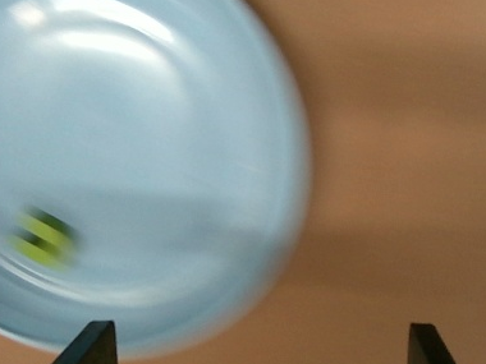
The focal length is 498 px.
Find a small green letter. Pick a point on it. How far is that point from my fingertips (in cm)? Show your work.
Where the fingertips would meet: pixel (261, 350), depth: about 16.4 cm
Small green letter: pixel (44, 235), depth: about 24.1 cm
Forward = object depth - fingertip depth = 24.1 - 16.4 = 7.7 cm
Right of the fingertips: about -11.2 cm
Down from the fingertips: about -2.7 cm
Distance = sqrt(forward^2 + right^2 + down^2) = sqrt(7.7^2 + (-11.2)^2 + (-2.7)^2) = 13.9 cm
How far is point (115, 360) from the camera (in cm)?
15.2
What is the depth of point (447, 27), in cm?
21.9
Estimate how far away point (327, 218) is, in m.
0.24
